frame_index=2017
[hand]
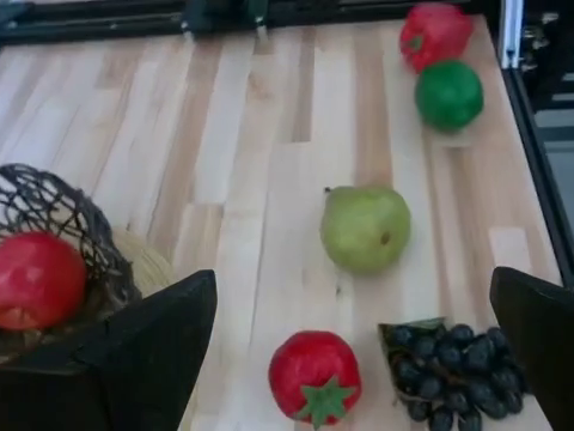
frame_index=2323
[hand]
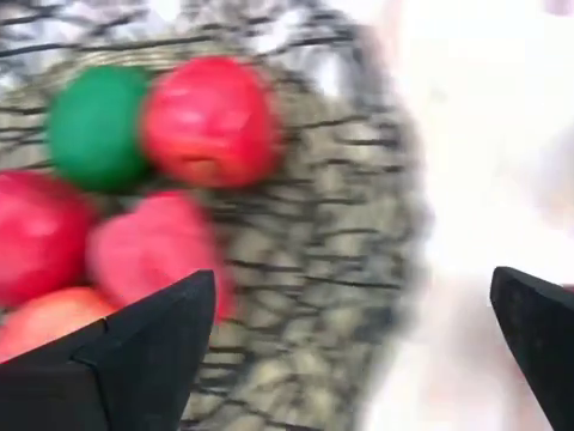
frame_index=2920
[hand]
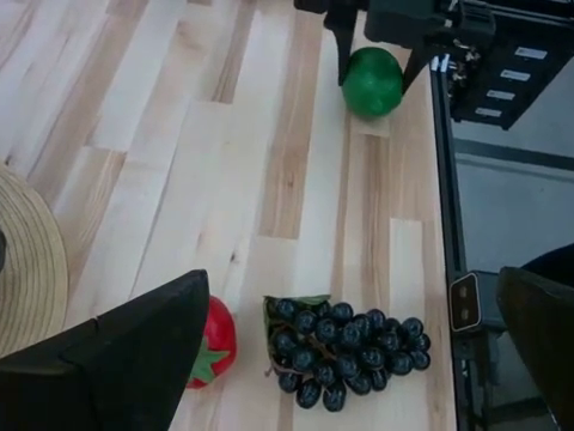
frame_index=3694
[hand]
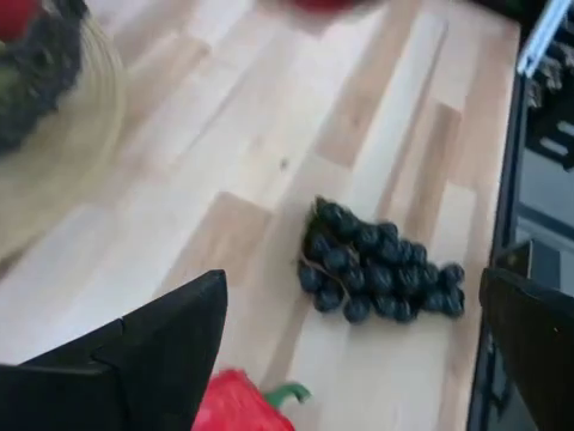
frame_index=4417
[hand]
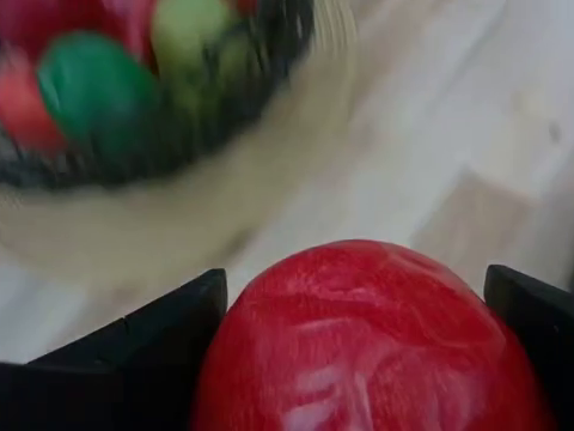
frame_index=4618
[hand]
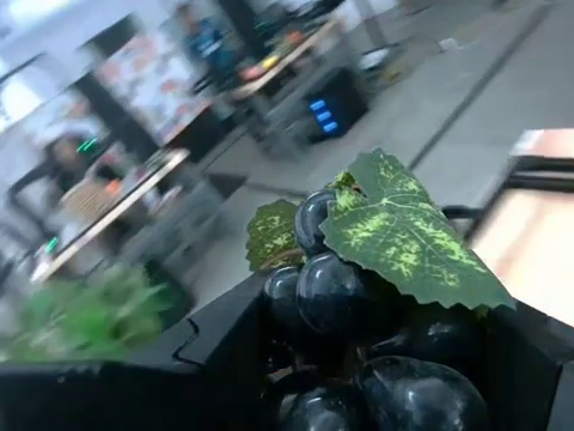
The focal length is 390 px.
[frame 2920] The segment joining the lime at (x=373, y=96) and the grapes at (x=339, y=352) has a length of 26 centimetres.
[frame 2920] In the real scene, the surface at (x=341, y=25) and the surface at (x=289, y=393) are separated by 32 centimetres, point to point.
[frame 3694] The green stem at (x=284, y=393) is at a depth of 21 centimetres.
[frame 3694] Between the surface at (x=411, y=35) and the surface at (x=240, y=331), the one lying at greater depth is the surface at (x=411, y=35).
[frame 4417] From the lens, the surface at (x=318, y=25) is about 32 centimetres away.
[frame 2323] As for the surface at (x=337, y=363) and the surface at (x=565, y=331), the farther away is the surface at (x=337, y=363).
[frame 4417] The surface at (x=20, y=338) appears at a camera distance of 27 centimetres.
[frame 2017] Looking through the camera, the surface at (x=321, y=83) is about 49 centimetres away.
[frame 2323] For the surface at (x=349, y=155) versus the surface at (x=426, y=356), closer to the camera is the surface at (x=426, y=356).
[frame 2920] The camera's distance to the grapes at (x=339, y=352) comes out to 27 centimetres.
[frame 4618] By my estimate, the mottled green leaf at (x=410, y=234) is 8 centimetres from the camera.
